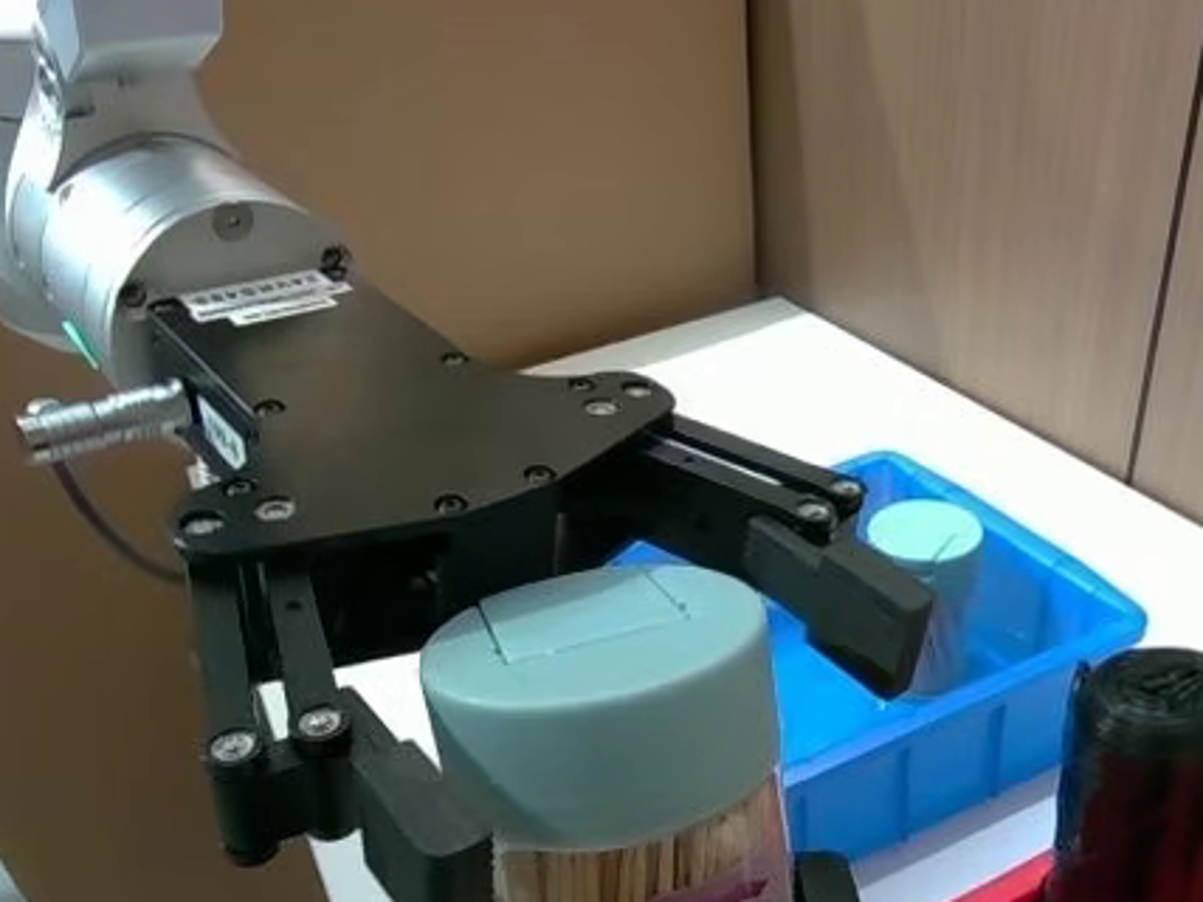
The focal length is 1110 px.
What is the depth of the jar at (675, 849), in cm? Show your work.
Actual size ≈ 3.7 cm
Endpoints: (495, 867), (787, 838)
Size in pixels = √((787 - 495)² + (867 - 838)²) = 293 px
Depth = focal length · actual size / size in pixels = 1110 · 3.7 / 293 = 14.0 cm
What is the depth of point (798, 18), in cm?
78.2
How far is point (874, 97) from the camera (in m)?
0.737
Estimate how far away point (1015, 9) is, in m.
0.610
